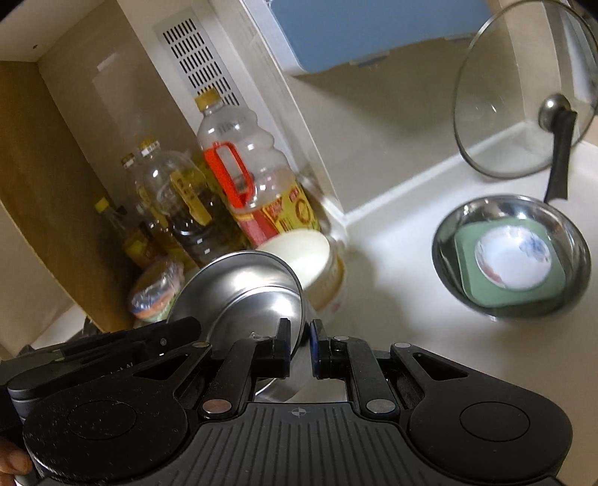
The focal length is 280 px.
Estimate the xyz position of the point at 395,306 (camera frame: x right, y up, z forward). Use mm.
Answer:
(117, -57, 317)

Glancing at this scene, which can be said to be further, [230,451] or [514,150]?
[514,150]

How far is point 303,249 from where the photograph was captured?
316 mm

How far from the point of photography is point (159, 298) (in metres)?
0.454

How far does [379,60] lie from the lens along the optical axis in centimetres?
22.6

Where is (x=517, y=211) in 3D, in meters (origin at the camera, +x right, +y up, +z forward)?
(0.285, 0.061, 0.276)

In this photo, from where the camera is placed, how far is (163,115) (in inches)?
20.39

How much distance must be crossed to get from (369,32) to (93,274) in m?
0.574

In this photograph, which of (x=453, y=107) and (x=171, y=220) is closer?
(x=453, y=107)

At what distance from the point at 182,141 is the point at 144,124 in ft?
0.387

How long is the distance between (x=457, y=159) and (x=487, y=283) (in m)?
0.230

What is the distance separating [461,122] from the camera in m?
0.358

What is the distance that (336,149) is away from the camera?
1.104 ft

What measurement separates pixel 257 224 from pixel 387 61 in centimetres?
29.3

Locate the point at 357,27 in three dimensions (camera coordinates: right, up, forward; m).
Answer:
(0.057, 0.217, 0.192)

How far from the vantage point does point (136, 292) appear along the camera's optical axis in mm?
474

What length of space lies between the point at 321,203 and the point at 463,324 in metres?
0.289

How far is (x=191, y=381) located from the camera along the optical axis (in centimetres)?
7.0

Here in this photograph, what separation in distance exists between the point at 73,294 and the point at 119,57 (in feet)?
1.692

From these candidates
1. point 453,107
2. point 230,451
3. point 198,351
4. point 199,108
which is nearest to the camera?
point 230,451

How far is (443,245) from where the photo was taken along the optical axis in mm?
312

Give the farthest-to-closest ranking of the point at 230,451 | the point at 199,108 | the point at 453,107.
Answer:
the point at 199,108, the point at 453,107, the point at 230,451

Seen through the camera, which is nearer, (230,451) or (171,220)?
(230,451)
